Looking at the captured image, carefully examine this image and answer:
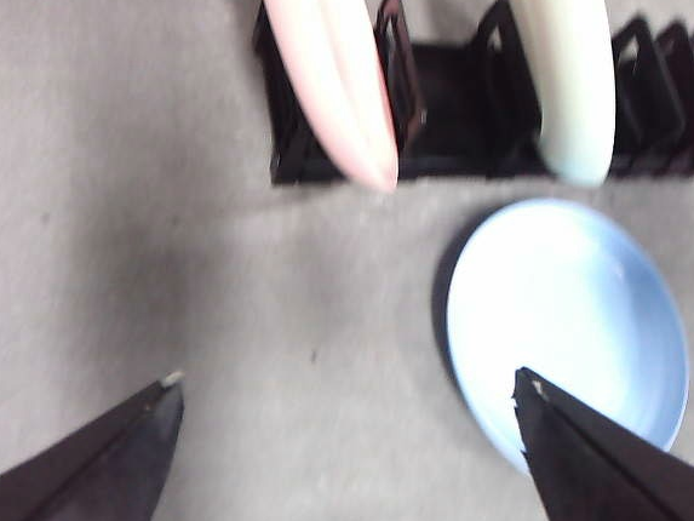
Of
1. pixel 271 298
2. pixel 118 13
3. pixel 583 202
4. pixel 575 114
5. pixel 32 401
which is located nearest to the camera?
pixel 32 401

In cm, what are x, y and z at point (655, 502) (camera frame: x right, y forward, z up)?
(4.1, 7.3, -3.2)

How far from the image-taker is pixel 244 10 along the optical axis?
0.415 m

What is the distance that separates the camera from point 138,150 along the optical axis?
1.169 ft

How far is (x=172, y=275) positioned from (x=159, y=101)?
12.2cm

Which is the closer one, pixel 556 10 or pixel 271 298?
pixel 556 10

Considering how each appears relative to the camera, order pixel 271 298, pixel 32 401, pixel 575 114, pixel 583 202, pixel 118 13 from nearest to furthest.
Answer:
pixel 32 401 < pixel 575 114 < pixel 271 298 < pixel 118 13 < pixel 583 202

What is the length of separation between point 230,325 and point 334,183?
0.413ft

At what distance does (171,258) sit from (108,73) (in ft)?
0.443

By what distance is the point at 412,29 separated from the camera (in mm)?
461

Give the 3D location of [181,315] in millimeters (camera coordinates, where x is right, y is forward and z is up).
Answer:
(-100, 333, -33)

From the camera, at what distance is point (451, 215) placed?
41.6cm

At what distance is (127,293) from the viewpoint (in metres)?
0.328

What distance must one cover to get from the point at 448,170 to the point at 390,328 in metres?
0.130

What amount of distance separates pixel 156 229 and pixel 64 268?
0.056m

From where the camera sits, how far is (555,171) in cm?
37.9

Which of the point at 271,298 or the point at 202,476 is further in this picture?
the point at 271,298

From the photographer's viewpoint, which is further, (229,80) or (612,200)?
(612,200)

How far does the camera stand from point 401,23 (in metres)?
0.361

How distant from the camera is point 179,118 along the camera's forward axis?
372mm

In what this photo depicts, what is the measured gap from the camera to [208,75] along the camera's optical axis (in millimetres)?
389

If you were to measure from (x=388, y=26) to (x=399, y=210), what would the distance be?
0.131 metres

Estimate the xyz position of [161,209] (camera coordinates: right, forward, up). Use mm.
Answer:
(-117, 349, 33)
